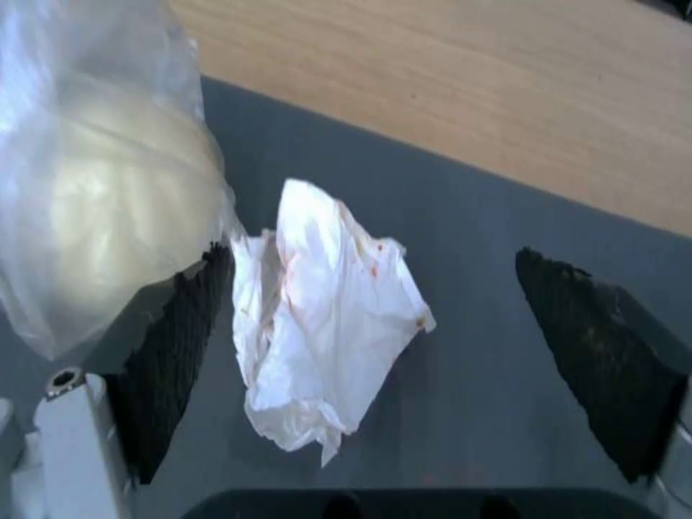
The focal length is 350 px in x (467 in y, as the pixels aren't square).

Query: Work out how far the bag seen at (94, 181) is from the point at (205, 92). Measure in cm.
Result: My estimate is 10.4 centimetres.
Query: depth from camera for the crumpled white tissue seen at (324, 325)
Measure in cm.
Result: 13.1 centimetres, roughly.
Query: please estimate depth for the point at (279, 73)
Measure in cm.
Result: I'd say 22.4 centimetres.
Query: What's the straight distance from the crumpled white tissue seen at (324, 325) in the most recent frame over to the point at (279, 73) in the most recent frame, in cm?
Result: Roughly 14.6 centimetres.
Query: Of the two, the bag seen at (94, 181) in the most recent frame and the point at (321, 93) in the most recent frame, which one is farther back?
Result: the point at (321, 93) in the most recent frame
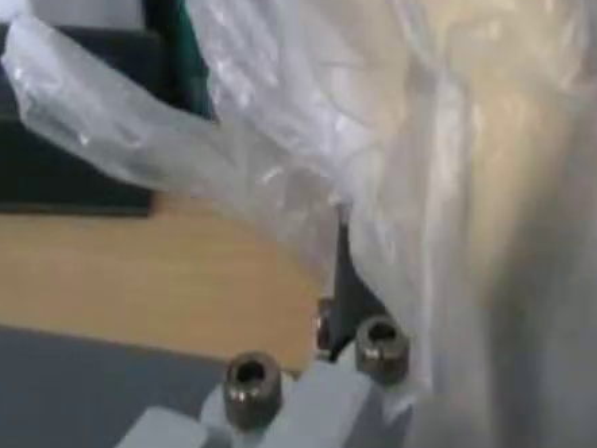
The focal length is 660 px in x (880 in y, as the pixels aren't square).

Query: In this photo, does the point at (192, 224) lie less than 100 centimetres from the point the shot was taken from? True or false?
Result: True
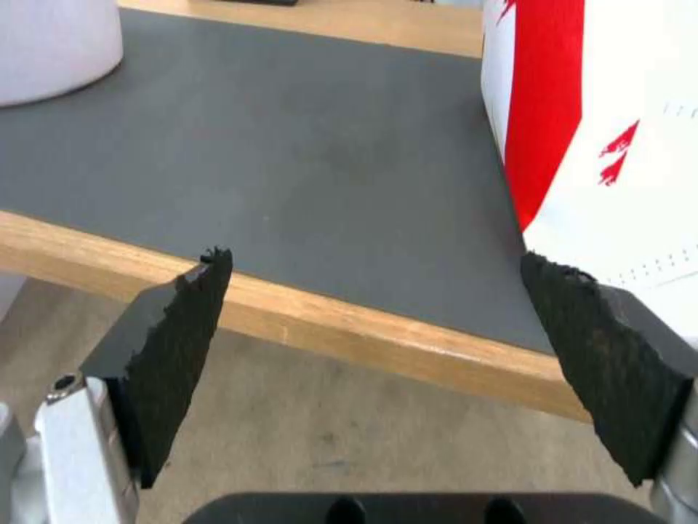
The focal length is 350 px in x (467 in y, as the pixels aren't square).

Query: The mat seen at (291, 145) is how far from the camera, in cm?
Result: 33.1 centimetres from the camera.
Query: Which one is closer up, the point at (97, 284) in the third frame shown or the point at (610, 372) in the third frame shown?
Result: The point at (610, 372) in the third frame shown is in front.
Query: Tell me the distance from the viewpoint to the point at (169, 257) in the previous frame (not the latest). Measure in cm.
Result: 65.0 centimetres or so.
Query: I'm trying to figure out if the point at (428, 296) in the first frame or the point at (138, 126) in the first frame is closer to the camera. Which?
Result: Should be the point at (138, 126) in the first frame.
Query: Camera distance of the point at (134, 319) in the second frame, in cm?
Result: That's 60.4 centimetres.
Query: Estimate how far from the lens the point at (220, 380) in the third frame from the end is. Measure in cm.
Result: Its depth is about 14.8 centimetres.
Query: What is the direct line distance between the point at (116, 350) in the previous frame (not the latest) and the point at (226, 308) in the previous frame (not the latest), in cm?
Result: Approximately 9.4 centimetres.
